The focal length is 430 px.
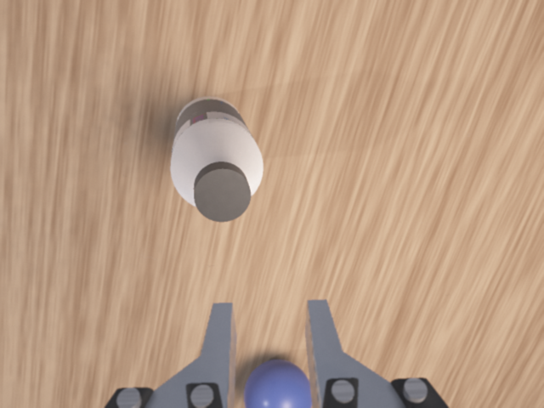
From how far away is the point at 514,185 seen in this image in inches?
17.30

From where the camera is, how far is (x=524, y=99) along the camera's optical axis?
404mm

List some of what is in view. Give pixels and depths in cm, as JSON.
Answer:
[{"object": "ball", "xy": [277, 386], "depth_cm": 41.7}, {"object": "bottle", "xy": [215, 159], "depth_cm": 23.9}]

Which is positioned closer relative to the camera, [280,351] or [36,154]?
[36,154]

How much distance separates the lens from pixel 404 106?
1.269 ft

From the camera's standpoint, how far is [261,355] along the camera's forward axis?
467mm

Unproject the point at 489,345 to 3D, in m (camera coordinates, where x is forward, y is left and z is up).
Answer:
(0.521, -0.260, -0.170)

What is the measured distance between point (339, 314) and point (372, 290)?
4.3 cm

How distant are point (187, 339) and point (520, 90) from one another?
400 millimetres

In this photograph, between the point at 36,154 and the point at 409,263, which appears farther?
the point at 409,263

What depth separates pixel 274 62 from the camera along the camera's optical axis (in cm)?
35.3

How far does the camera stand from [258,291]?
0.435 m

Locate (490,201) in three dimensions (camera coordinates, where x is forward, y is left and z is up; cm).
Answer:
(44.2, -22.2, 0.3)

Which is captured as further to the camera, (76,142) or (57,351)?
(57,351)

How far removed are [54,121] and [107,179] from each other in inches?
2.35

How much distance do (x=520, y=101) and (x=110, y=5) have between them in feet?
1.193

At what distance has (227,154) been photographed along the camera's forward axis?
243mm

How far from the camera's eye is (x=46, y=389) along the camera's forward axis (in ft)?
1.430
